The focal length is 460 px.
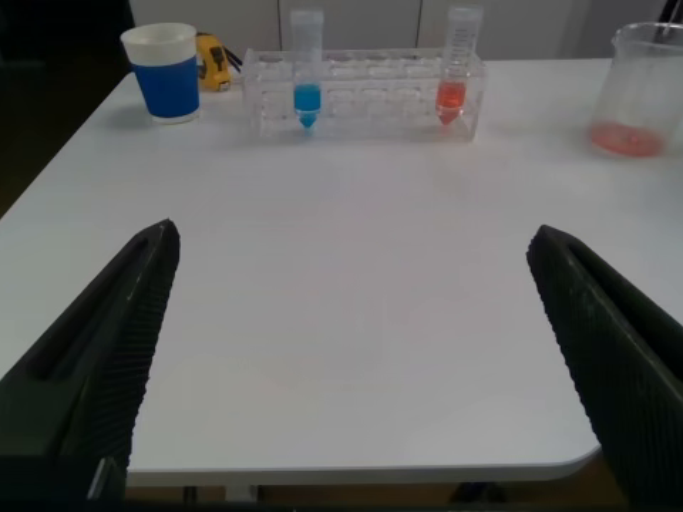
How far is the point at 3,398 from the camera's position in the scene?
0.064 metres

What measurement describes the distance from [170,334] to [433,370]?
162 millimetres

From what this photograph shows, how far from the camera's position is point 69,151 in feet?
1.516

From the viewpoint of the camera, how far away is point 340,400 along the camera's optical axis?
252mm

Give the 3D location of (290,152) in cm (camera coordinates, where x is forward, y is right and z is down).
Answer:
(46.2, -5.1, -10.4)

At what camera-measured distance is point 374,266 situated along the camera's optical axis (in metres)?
0.336

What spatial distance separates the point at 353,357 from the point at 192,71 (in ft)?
1.245

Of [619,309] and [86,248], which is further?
[86,248]

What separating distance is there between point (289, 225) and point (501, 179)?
0.660 feet

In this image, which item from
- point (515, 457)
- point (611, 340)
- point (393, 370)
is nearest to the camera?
point (611, 340)

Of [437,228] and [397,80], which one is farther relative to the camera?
[397,80]

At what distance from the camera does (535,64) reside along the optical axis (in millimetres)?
653

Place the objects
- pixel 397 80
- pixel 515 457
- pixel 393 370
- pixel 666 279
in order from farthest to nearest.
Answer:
pixel 397 80, pixel 666 279, pixel 393 370, pixel 515 457

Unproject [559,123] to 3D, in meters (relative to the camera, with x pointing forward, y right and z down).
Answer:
(0.522, 0.240, -0.147)

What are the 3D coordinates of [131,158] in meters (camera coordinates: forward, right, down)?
(0.452, -0.213, -0.099)

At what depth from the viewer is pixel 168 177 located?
0.426m

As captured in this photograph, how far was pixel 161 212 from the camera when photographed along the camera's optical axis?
1.259ft

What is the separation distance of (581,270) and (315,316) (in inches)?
8.41

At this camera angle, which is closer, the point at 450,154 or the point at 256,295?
the point at 256,295

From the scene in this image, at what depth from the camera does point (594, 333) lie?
0.303 feet

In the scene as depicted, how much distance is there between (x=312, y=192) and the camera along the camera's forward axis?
0.408 meters

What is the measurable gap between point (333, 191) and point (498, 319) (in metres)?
0.182

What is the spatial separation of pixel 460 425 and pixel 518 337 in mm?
76
